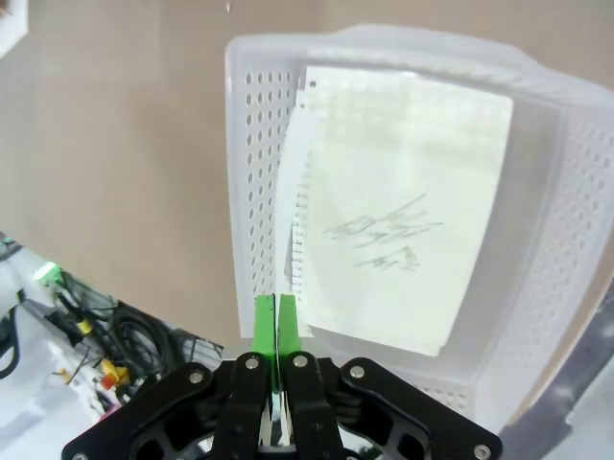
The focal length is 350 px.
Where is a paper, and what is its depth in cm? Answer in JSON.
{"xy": [406, 160], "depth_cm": 22.8}
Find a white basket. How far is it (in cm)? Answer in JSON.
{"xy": [549, 229], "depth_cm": 19.9}
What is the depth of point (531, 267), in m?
0.219
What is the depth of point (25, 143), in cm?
39.2
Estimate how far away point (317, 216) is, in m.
0.270
